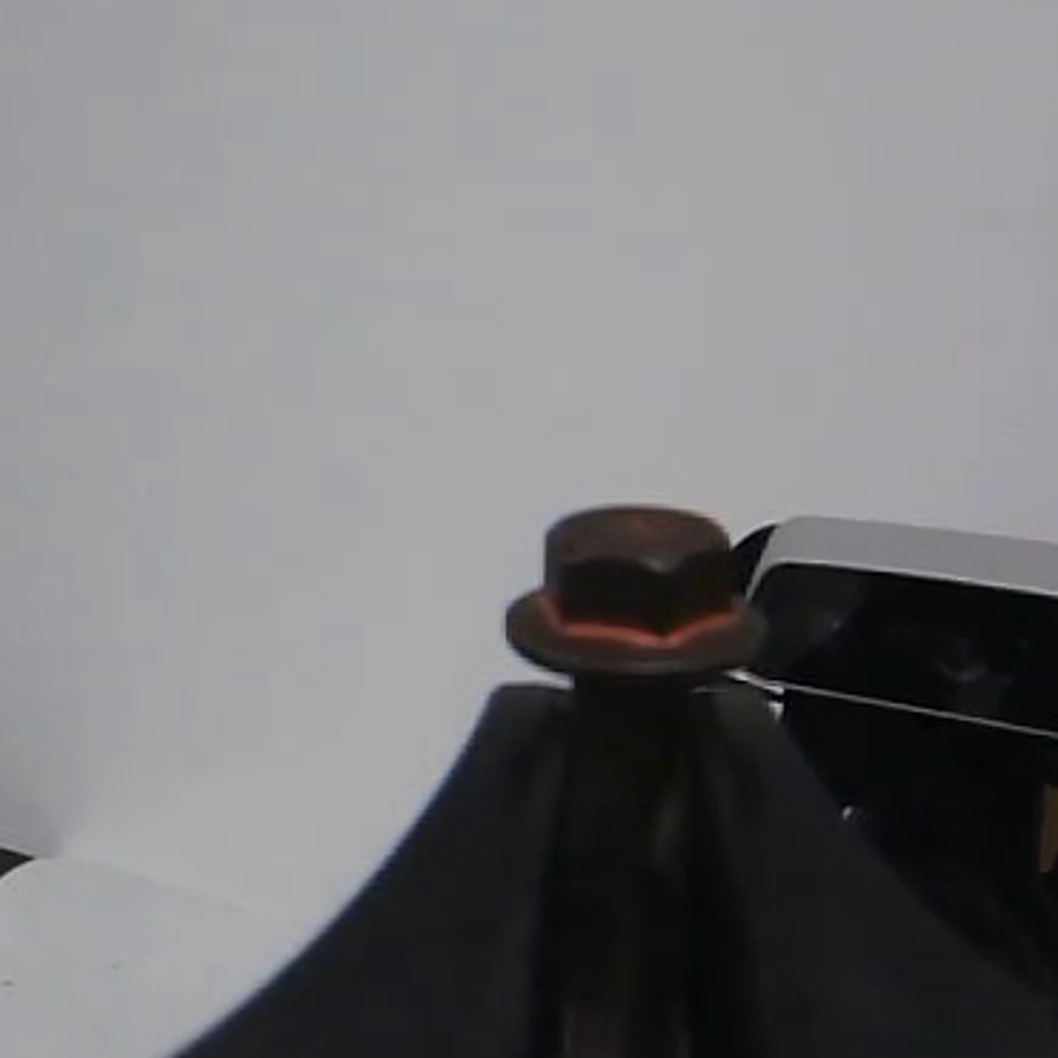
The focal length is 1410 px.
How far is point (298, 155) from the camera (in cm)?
67.2
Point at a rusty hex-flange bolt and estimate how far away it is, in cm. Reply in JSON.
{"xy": [639, 596], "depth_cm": 10.8}
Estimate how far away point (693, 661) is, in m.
0.107
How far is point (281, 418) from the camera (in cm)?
71.2
